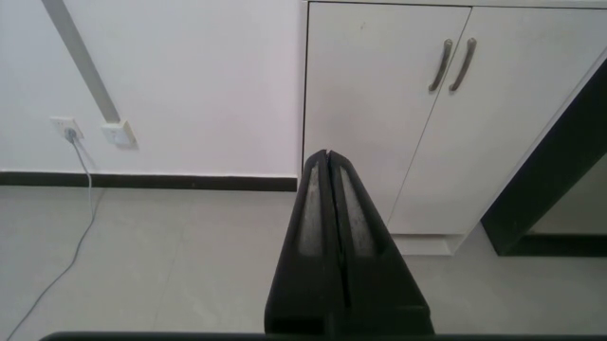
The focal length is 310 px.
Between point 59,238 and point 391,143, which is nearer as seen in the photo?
point 391,143

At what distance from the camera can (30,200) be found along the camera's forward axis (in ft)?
4.21

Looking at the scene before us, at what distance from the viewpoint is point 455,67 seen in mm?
612

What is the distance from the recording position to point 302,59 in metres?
0.57

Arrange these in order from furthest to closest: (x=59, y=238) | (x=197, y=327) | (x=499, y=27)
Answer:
(x=59, y=238) > (x=197, y=327) > (x=499, y=27)

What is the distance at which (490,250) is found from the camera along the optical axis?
3.984 feet

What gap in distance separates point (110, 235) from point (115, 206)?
0.454 feet

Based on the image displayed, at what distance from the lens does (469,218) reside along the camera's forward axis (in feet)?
3.24

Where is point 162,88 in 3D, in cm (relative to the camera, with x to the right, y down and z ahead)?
(-44.8, -27.6, 100.5)

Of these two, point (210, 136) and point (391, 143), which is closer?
point (391, 143)

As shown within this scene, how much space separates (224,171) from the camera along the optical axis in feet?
4.21

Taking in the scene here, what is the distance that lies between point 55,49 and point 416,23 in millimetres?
1008

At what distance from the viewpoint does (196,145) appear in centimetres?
118.0

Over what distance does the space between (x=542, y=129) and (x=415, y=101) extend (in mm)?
328

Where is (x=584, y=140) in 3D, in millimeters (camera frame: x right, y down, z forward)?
(770, -90, 833)

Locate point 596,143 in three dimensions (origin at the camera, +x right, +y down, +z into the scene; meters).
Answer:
(0.766, -0.078, 0.796)

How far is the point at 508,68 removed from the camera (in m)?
0.61

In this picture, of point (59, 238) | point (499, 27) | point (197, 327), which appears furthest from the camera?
point (59, 238)

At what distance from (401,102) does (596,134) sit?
1.868 ft

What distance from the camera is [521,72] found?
0.62 m

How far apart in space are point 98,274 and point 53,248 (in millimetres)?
228

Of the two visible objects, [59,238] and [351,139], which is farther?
[59,238]

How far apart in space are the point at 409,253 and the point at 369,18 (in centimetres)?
87.6
